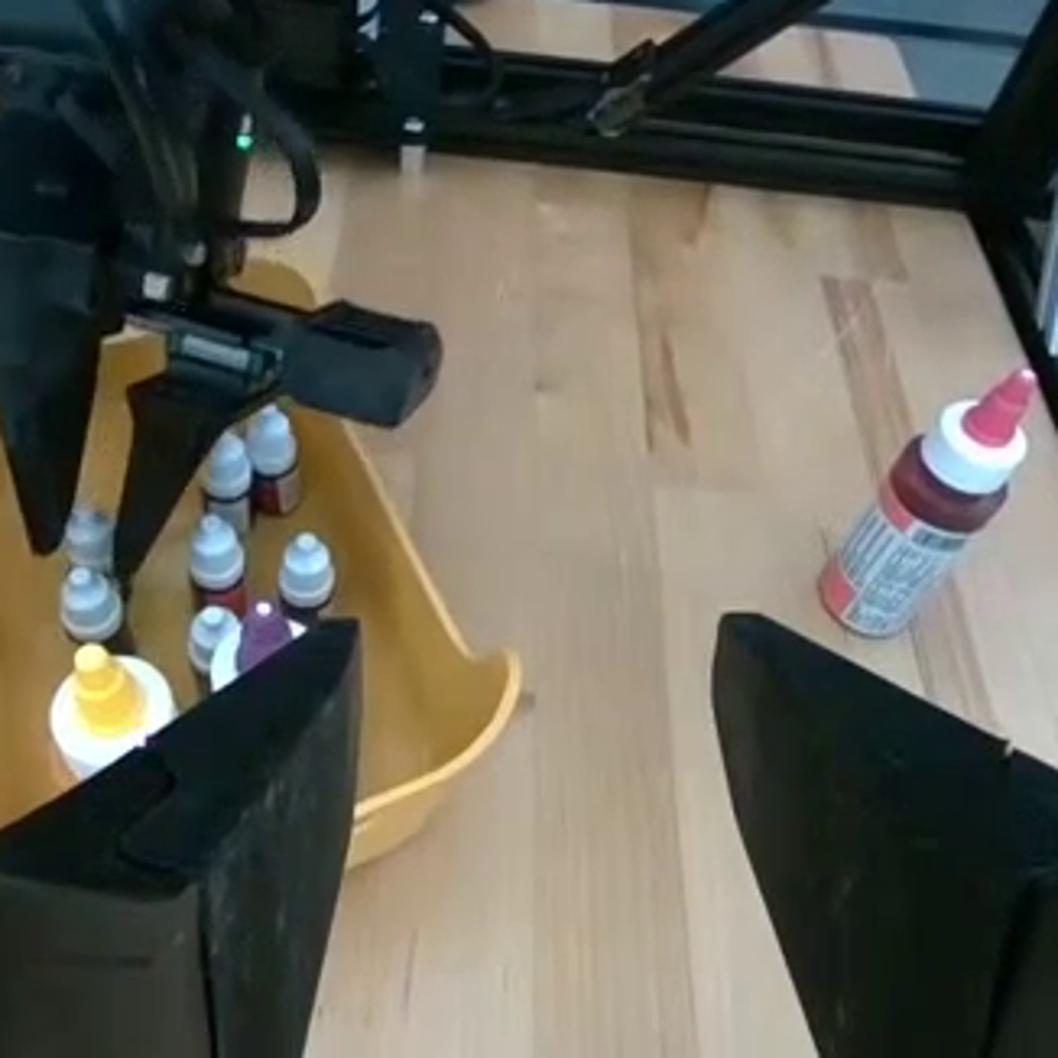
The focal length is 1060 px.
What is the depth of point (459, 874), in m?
0.318
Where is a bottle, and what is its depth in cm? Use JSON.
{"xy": [946, 485], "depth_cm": 32.6}
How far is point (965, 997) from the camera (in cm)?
6.5
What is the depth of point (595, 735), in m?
0.351
